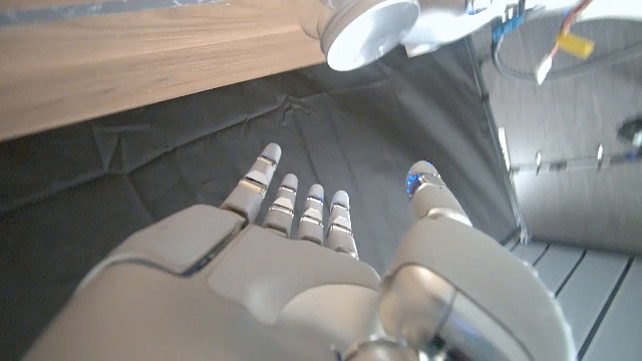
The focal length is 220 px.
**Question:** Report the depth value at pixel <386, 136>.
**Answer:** ~68.9 cm

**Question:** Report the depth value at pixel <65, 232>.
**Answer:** ~39.8 cm

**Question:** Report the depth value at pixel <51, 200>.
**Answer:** ~39.2 cm

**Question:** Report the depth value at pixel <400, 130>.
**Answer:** ~71.0 cm

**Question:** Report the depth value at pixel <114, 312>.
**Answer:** ~4.6 cm

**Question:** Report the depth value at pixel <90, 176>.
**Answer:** ~41.5 cm

